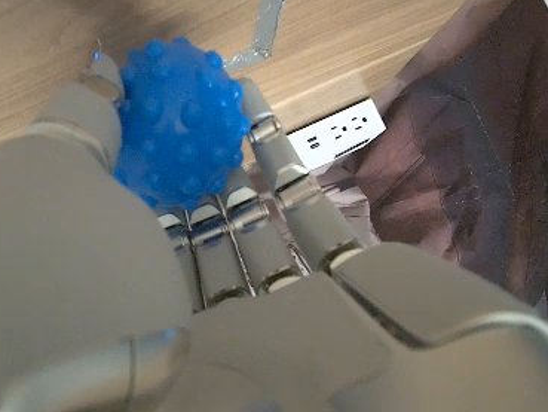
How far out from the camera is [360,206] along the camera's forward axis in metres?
0.529

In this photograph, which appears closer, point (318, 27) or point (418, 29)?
point (318, 27)

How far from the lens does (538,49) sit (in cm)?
55.6

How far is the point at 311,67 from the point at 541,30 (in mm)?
422

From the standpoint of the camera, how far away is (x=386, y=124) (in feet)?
1.861

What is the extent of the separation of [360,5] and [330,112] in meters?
0.211

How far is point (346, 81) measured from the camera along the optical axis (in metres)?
0.388

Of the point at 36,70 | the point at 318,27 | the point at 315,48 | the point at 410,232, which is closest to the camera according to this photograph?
the point at 36,70

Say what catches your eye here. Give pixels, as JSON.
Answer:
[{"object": "bumpy blue stress ball", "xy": [178, 118]}]

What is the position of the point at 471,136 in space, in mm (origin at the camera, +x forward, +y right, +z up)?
(578, 288, 94)

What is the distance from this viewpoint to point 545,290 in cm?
55.7

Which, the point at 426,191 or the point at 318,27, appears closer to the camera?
the point at 318,27

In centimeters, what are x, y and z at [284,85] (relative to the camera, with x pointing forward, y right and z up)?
(31.3, 0.6, 9.9)

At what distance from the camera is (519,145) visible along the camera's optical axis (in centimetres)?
58.0

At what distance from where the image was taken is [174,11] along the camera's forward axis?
0.534 feet

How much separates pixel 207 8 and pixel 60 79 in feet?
0.275

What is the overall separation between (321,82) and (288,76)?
0.064 m

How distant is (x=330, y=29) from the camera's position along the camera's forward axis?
0.263m
